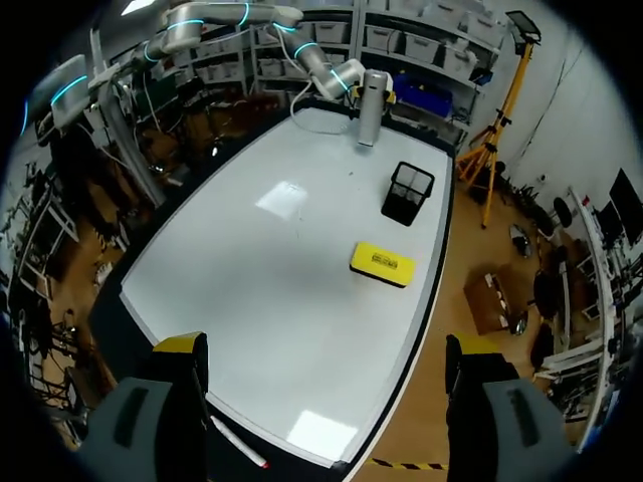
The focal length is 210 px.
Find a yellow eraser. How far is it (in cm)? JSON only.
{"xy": [372, 261], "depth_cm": 35.4}
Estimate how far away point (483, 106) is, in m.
1.320
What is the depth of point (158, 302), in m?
0.311
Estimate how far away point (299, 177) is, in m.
0.488
